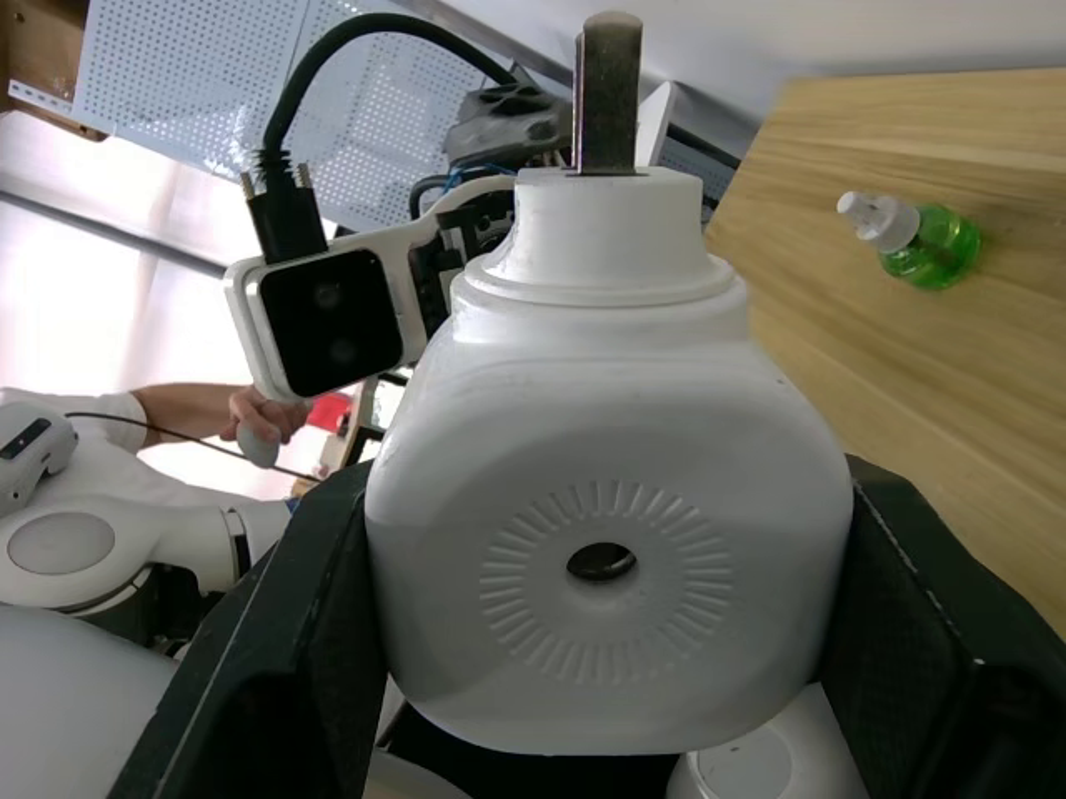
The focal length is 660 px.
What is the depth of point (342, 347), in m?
0.195
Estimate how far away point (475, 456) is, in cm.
6.9
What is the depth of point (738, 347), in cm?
7.5
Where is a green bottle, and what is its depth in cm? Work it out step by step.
Pixel: (926, 245)
Endpoints: (838, 207), (971, 264)
Size in the image = √((971 − 838)² + (264 − 207)²) = 145 px
Real size ≈ 8.0 cm
Distance = focal length × real size / size in the image = 660 × 8.0 / 145 = 36.4 cm
